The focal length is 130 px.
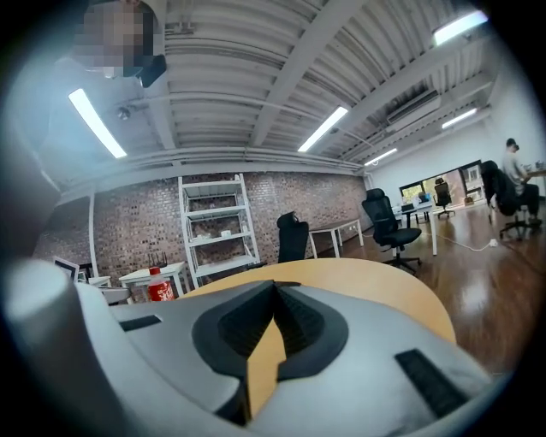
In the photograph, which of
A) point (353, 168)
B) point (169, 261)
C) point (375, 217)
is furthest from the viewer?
point (353, 168)

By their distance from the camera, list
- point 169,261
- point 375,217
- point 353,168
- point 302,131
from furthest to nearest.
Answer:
point 353,168 > point 302,131 > point 169,261 > point 375,217

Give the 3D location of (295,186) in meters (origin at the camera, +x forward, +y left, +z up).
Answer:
(3.362, -0.607, 0.871)

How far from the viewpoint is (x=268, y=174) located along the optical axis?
10.085 feet

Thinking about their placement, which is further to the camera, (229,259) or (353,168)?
(353,168)

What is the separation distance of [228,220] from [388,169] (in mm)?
5875

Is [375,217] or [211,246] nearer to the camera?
[375,217]

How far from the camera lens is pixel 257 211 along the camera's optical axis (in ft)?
9.158

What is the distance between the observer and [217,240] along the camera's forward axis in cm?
177.4

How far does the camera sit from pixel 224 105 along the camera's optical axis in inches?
61.39

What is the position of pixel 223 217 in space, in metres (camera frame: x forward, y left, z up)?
(2.463, 0.973, 0.015)

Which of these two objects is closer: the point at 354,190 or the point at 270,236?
the point at 270,236

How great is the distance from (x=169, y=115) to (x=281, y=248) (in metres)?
2.439

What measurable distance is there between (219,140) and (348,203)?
4.513 m

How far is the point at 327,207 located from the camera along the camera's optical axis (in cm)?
377.3

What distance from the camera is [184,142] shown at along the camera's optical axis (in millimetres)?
2050

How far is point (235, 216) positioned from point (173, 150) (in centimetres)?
168.6

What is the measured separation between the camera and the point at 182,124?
64.02 inches

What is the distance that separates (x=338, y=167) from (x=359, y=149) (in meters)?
0.993

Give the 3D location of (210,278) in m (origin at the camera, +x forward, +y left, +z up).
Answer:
(2.176, 1.183, -1.132)

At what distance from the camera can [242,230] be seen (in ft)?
8.322

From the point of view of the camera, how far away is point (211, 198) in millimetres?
2413

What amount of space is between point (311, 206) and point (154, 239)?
11.996 ft
